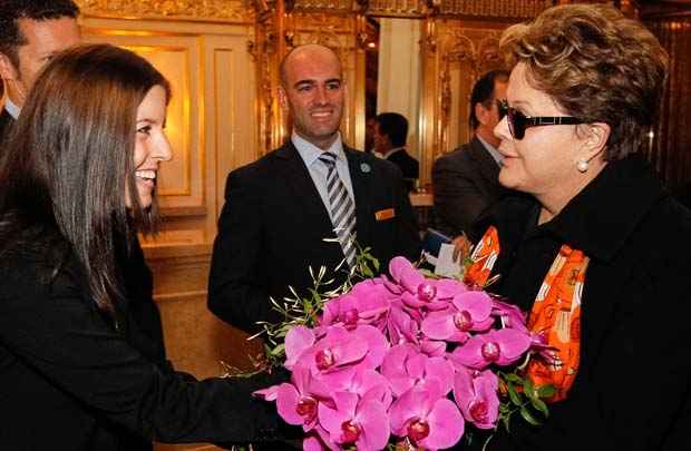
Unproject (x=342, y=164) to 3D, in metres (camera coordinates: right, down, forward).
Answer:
(-0.01, -0.23, 2.86)

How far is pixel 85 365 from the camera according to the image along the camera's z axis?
1.41m

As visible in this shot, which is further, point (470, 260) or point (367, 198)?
point (367, 198)

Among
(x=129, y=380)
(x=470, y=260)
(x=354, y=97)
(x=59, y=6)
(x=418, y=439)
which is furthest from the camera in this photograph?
(x=354, y=97)

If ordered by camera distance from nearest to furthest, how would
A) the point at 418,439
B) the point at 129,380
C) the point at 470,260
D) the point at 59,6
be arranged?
the point at 418,439 < the point at 129,380 < the point at 470,260 < the point at 59,6

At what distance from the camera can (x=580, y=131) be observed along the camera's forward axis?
64.9 inches

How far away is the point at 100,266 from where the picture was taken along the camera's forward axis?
1487 mm

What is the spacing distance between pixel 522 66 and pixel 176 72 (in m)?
5.07

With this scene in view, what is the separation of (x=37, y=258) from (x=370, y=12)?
17.4 ft

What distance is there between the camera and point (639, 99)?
162 centimetres

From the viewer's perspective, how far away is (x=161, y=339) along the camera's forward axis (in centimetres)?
198

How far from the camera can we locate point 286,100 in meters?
3.09

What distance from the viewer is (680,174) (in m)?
7.20

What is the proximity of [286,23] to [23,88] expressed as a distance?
3938 millimetres

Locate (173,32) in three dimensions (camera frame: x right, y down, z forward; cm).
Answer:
(-142, -159, 630)

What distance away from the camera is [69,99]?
57.8 inches

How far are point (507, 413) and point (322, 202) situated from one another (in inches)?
55.6

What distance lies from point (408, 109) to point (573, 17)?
484 cm

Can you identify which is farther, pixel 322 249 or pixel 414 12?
pixel 414 12

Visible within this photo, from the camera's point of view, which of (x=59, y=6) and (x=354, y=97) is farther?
(x=354, y=97)

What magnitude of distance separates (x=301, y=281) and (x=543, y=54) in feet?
4.27

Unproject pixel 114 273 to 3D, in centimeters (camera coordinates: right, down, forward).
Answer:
(-47, 10, 156)

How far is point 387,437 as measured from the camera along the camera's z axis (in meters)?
1.17
